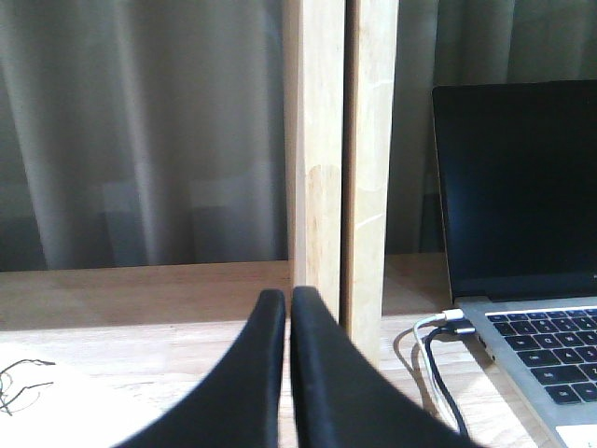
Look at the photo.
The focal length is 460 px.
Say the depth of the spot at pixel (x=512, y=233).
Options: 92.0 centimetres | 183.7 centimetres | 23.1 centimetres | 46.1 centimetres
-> 46.1 centimetres
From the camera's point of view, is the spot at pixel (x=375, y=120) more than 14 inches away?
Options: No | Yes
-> No
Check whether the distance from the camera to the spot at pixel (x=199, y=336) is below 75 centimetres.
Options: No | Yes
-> Yes
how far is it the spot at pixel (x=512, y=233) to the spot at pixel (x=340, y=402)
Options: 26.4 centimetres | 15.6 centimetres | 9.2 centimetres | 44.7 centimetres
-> 44.7 centimetres
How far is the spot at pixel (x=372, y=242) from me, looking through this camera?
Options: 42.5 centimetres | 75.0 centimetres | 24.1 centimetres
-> 24.1 centimetres
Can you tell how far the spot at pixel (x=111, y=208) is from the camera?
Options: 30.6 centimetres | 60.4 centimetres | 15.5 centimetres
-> 60.4 centimetres
